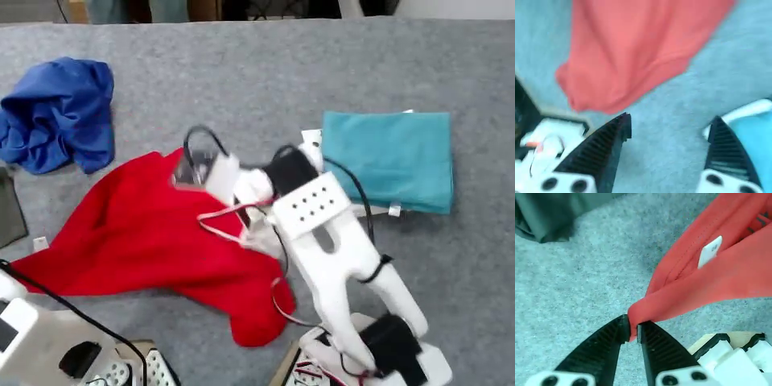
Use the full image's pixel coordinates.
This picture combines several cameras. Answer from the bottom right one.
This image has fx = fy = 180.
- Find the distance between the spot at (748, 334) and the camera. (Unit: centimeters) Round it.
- 22 centimeters.
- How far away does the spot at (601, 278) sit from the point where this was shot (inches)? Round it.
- 6 inches.
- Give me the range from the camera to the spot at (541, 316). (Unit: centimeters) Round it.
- 17 centimeters.
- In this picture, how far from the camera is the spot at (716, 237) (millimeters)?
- 137 millimeters.
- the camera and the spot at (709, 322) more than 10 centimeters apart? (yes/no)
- Yes.
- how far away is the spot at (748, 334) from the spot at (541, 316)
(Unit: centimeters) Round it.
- 23 centimeters.
